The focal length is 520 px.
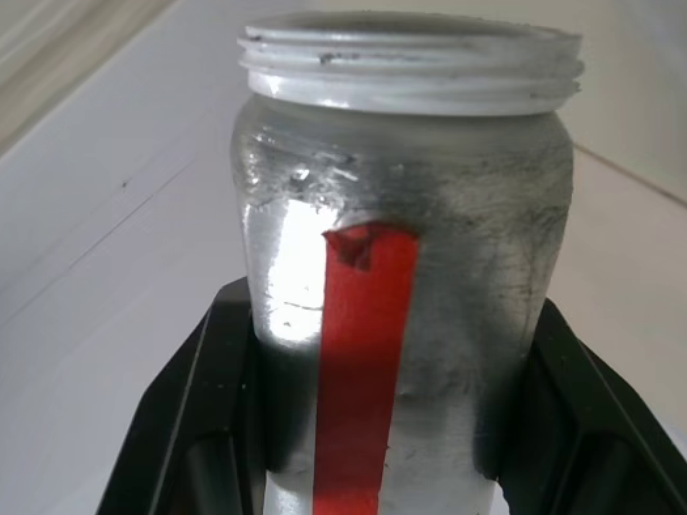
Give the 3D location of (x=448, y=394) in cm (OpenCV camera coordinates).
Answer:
(1.3, 1.7, 6.5)

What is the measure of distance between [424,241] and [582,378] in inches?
1.22

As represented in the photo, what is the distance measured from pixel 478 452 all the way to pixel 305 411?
0.084ft

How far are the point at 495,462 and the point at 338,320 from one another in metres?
0.037

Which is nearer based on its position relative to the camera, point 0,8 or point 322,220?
point 322,220

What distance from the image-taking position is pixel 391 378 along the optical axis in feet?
0.207

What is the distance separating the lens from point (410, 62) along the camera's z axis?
54mm

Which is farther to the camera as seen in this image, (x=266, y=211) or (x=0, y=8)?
(x=0, y=8)

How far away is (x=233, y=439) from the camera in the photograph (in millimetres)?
60

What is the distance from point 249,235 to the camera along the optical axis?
0.219 ft

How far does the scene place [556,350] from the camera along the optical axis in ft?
0.240

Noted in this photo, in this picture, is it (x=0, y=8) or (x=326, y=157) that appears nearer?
(x=326, y=157)

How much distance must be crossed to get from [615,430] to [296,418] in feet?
0.130

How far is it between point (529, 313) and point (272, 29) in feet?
0.157

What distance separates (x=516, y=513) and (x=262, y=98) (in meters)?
0.070

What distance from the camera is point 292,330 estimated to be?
6.4 cm

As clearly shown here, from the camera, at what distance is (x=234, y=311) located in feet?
0.250

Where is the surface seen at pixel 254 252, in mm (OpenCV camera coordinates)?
(-11, -1, 67)

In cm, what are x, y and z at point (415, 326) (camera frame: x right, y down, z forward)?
(0.8, 0.8, 6.0)

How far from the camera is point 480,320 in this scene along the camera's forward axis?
0.205 ft

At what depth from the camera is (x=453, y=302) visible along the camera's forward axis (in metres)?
0.060
